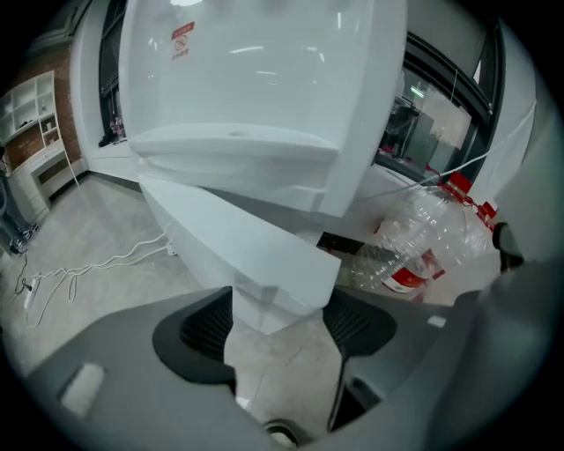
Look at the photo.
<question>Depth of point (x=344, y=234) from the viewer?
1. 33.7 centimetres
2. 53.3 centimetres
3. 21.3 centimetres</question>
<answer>2</answer>
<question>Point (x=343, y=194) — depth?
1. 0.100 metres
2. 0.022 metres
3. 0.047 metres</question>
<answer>1</answer>
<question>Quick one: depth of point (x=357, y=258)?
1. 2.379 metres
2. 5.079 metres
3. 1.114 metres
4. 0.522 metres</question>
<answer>4</answer>
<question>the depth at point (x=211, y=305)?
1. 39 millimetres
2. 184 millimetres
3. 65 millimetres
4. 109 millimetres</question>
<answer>3</answer>
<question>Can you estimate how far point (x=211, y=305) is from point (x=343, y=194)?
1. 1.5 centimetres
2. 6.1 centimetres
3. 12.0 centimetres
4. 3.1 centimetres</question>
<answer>3</answer>
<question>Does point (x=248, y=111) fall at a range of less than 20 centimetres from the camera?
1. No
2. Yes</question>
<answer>2</answer>
